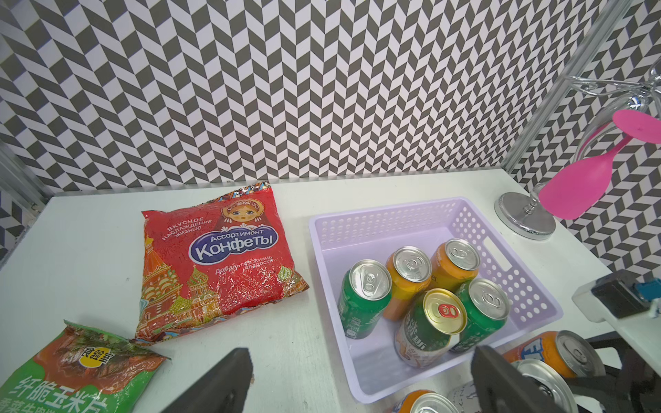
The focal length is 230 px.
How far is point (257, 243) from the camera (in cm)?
37.3
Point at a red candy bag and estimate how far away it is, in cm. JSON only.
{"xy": [219, 263], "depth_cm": 34.0}
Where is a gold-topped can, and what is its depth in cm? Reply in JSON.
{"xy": [432, 326], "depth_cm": 27.5}
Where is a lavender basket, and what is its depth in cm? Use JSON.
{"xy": [352, 235], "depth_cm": 45.7}
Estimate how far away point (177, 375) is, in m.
0.292
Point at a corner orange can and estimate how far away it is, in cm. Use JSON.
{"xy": [561, 349], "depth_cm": 27.2}
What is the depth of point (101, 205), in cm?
44.3
